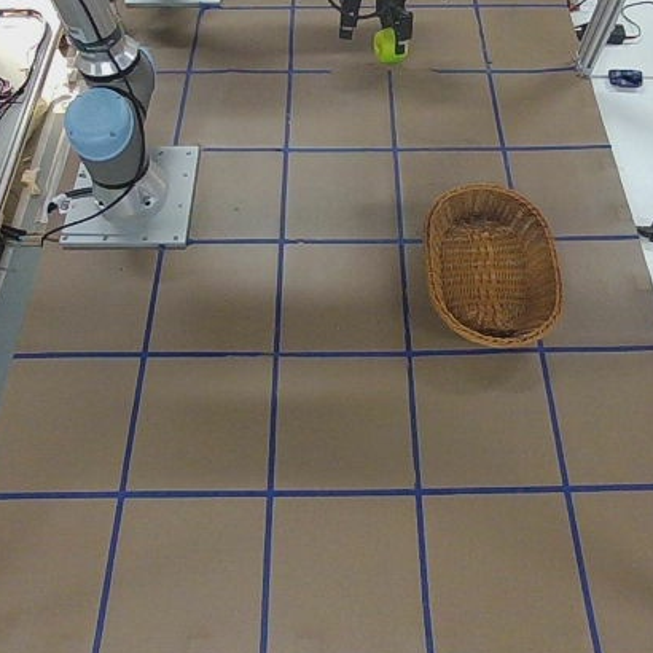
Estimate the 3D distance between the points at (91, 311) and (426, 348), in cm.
63.1
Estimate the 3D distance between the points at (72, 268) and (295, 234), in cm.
44.2
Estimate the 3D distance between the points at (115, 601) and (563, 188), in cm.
110.7
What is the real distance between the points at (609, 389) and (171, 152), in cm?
99.3
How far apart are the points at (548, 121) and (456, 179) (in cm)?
27.8
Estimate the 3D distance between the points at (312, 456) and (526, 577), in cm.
37.1
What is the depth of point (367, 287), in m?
1.130
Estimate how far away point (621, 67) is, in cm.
153.1
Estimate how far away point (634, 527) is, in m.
0.915
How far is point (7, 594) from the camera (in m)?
0.875
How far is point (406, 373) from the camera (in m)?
1.047
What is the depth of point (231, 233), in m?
1.194
